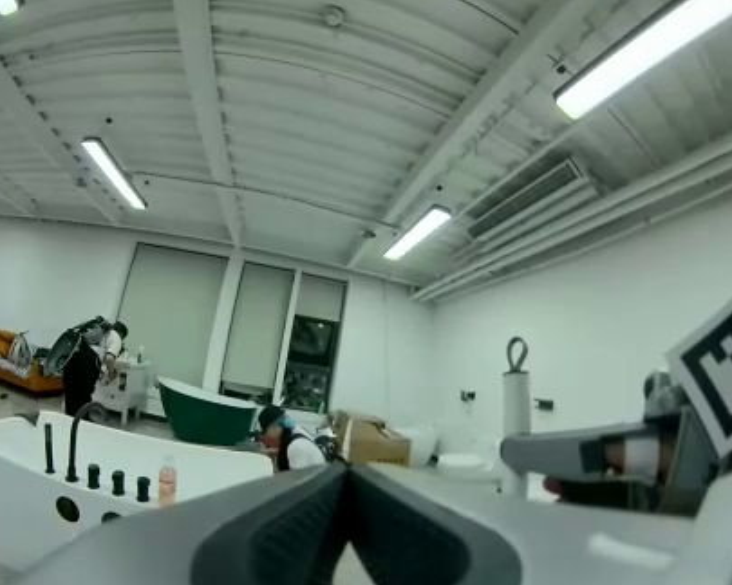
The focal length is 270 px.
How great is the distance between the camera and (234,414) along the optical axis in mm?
2721

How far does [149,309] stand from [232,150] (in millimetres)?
2606

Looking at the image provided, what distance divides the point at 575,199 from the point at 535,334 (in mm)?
1365

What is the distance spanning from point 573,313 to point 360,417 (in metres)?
2.351

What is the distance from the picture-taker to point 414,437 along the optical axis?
10.240 ft

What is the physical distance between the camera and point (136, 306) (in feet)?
10.207

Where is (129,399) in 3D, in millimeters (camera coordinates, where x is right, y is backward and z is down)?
(-2902, -2459, 1261)

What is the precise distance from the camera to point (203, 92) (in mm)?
1429

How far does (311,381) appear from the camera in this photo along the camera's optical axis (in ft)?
12.646

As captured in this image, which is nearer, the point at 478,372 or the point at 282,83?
the point at 282,83

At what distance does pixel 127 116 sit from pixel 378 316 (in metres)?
3.887

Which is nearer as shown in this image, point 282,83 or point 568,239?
point 282,83

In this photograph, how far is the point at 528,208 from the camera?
2.155 meters

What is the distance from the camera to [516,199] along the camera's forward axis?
2.207 metres

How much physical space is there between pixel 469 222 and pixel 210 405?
350.2 cm

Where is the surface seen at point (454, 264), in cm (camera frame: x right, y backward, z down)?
(119.4, -365.4, -38.9)

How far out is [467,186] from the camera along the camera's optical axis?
7.858 ft

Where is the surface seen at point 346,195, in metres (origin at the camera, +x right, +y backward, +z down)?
(-0.193, -2.761, -1.000)

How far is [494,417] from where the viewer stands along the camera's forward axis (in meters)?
2.731

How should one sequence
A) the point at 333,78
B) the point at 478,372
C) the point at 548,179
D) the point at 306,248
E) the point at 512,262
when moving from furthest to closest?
the point at 306,248 > the point at 478,372 > the point at 512,262 > the point at 548,179 > the point at 333,78

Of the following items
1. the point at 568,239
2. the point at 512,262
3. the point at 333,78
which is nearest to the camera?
the point at 333,78

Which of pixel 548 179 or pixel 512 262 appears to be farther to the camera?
pixel 512 262

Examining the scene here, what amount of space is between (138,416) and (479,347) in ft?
15.099
